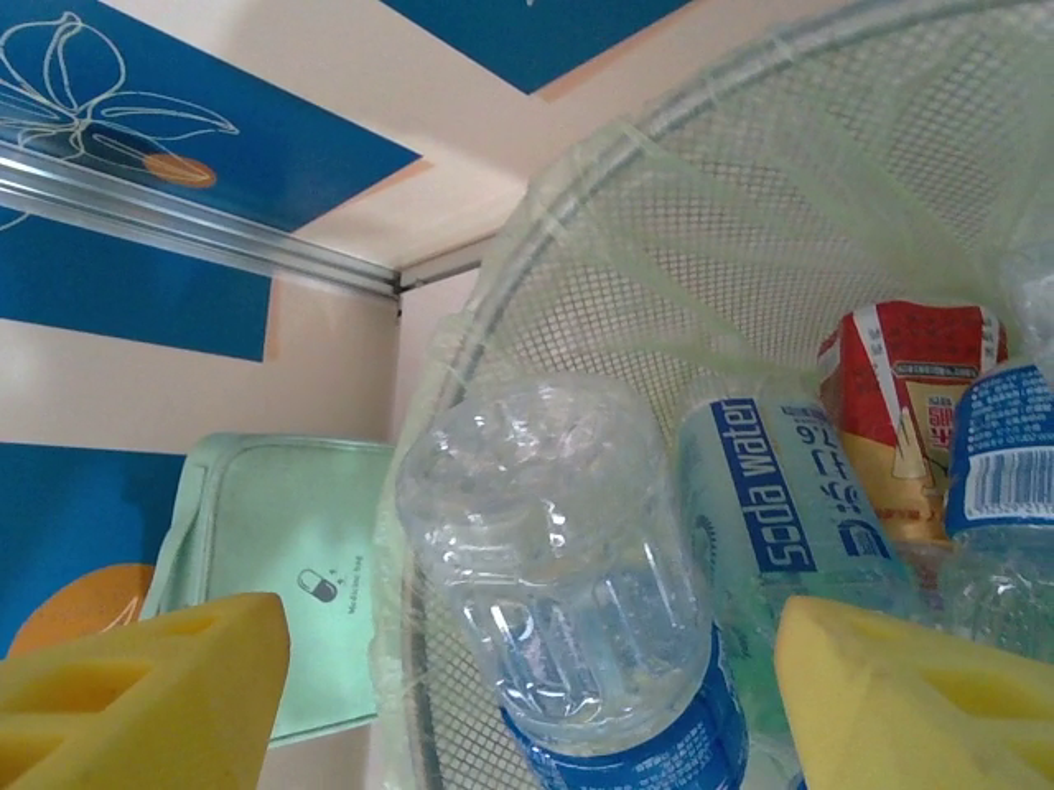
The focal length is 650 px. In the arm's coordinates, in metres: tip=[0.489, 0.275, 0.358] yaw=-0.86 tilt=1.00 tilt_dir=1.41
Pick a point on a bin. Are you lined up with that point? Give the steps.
Bin: pixel (741, 216)
Spot straight below the gripper: (847, 592)
Error right in the image ≈ -0.009 m
Error up in the image ≈ 0.108 m
Image right, in the arm's axes = (cos(yaw), sin(yaw)) = (cos(-0.86), sin(-0.86)) = (0.652, -0.758)
Image up, in the arm's axes = (-sin(yaw), cos(yaw)) = (0.758, 0.652)
Move = error right × image right + error up × image up = -0.009 × (0.652, -0.758) + 0.108 × (0.758, 0.652) = (0.076, 0.077) m
Goal = tip + move = (0.489, 0.275) + (0.076, 0.077) = (0.565, 0.352) m
Distance to move = √(0.076² + 0.077²) = 0.108 m
Lined up (within 0.02 m)? 0.108 ≥ 0.02, so no
